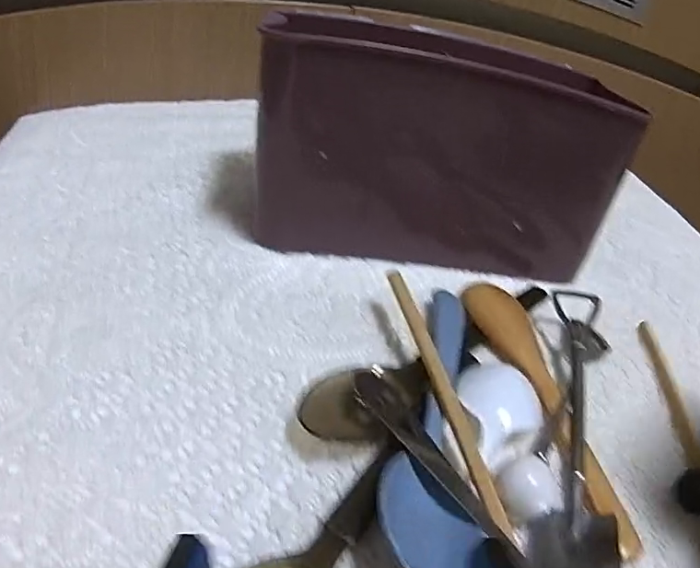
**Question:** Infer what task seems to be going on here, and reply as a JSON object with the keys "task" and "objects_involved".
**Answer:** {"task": "probably picking up utensils from the pile, perhaps to put them in the bin", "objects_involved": ["pile of utensils", "purple bin"]}

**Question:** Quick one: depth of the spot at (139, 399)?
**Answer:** 183mm

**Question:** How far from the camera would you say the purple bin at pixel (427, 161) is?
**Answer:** 248mm

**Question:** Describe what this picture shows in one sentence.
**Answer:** A dull purple, open-topped bin stands on a surface covered with a textured white cloth, with a pile of spoons and other utensils in wood, metal, blue and white lying in front of it.

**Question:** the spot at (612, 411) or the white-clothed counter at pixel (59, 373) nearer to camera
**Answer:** The white-clothed counter at pixel (59, 373)

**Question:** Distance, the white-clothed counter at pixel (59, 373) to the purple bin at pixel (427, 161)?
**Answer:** 175mm

